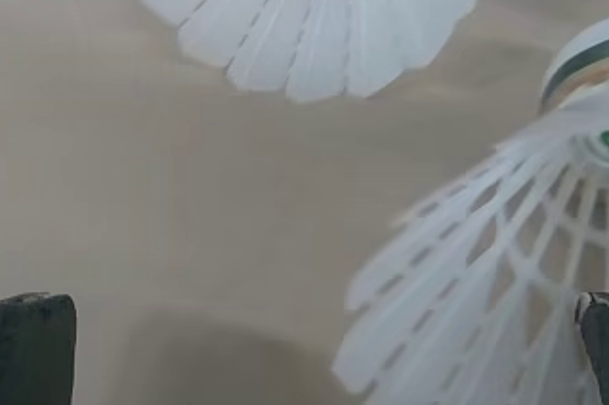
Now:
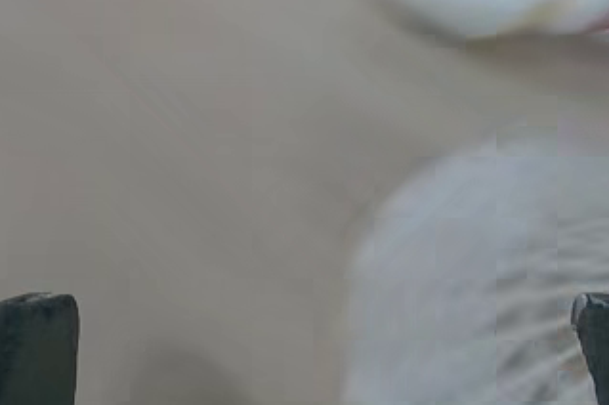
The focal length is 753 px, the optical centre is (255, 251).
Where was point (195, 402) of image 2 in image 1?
out of view
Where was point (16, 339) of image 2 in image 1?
on the gripper
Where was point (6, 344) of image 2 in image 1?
on the gripper
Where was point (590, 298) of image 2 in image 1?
on the gripper
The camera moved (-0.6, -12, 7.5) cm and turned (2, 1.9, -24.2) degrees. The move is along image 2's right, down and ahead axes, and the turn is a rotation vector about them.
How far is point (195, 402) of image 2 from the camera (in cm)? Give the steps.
In image 1: out of view, so can't triangulate
Depth by eye ≈ 12.5 cm
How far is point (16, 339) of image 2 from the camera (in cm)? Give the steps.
In image 1: it moves with the camera, so can't triangulate
Depth by eye ≈ 7.6 cm
